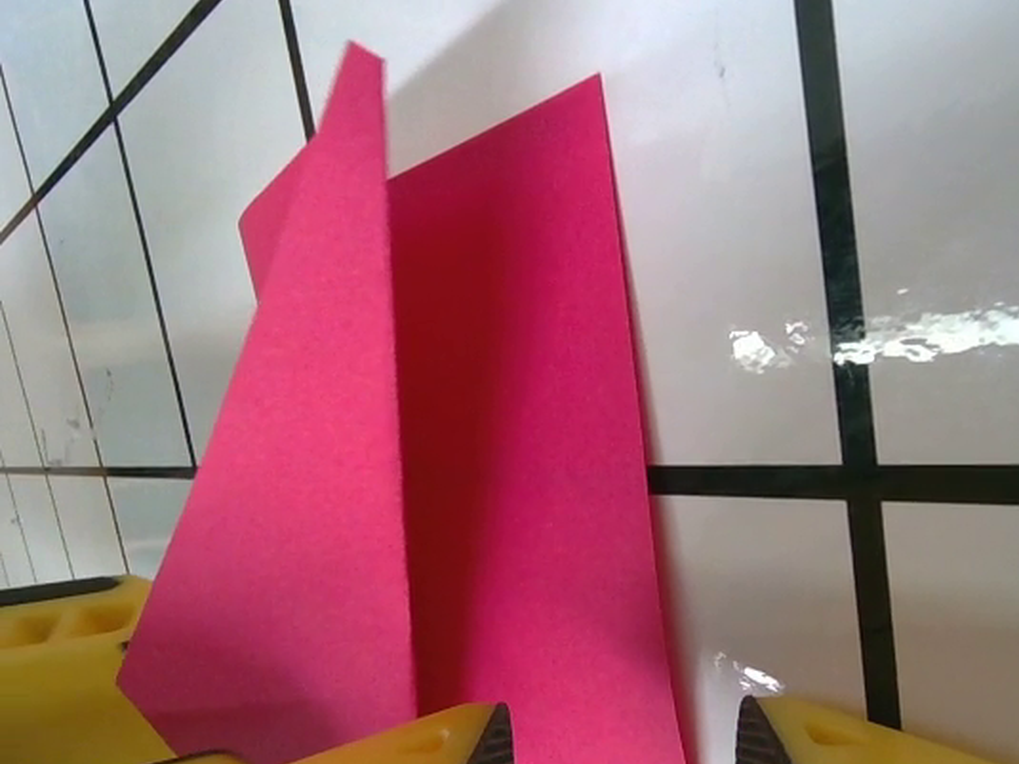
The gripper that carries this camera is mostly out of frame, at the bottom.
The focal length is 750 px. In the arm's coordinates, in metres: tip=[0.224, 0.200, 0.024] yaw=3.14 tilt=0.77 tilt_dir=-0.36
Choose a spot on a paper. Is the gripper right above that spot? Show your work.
Paper: pixel (277, 629)
Spot straight below the gripper: (695, 693)
Gap right in the image ~ -0.059 m
Gap up in the image ~ 0.003 m
Image right, in the arm's axes = (cos(yaw), sin(yaw)) = (cos(3.14), sin(3.14)) = (-1.000, 0.002)
Image up, in the arm's axes = (-sin(yaw), cos(yaw)) = (-0.002, -1.000)
Move = gap right * image right + gap up * image up = -0.059 * (-1.000, 0.002) + 0.003 * (-0.002, -1.000) = (0.059, -0.003) m
New position = tip + move = (0.224, 0.200) + (0.059, -0.003) = (0.283, 0.197) m
Distance to move = sqrt(0.059**2 + (-0.003)**2) = 0.059 m
Lined up (within 0.02 m)? 0.059 >= 0.02, so no
